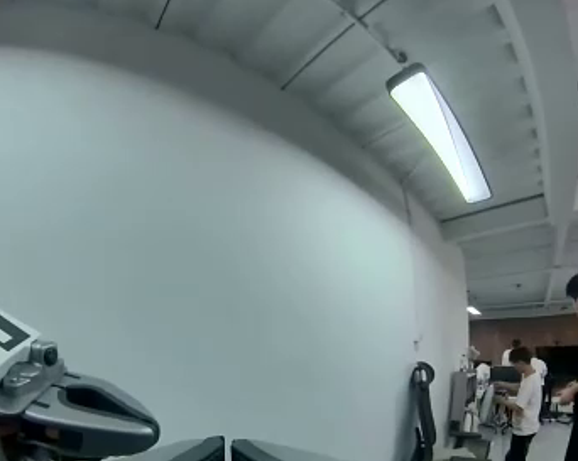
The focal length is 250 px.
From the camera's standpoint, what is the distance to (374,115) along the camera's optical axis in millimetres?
1706

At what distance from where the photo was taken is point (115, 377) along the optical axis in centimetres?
50.4

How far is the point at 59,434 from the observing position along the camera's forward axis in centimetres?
9.5

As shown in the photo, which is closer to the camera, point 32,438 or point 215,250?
point 32,438

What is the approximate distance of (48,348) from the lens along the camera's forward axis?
0.469ft

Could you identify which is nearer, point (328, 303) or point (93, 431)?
point (93, 431)

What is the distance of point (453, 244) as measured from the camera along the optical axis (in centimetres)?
316.9

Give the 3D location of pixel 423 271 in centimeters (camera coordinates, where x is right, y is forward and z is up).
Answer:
(114.2, 213.0, -28.7)

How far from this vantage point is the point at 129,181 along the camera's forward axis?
0.74 meters

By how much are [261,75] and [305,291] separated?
119.5cm

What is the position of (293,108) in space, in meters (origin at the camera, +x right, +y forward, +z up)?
(0.041, 1.500, 0.693)

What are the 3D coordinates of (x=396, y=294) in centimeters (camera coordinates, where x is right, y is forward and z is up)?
(72.4, 166.6, -39.0)

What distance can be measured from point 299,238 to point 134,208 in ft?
2.29

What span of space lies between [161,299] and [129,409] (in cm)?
57.6

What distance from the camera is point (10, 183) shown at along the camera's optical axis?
49.3 centimetres

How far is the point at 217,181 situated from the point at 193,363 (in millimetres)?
666

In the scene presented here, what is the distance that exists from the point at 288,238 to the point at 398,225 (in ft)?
3.87

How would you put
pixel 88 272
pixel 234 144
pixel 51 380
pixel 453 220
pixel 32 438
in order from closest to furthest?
pixel 32 438 < pixel 51 380 < pixel 88 272 < pixel 234 144 < pixel 453 220

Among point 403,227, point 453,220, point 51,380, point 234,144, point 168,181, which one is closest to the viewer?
point 51,380

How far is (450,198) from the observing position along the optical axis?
2490mm

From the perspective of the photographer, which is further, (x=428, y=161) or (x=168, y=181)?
(x=428, y=161)

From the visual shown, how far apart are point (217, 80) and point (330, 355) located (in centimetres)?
138.3

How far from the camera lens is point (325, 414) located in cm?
96.3
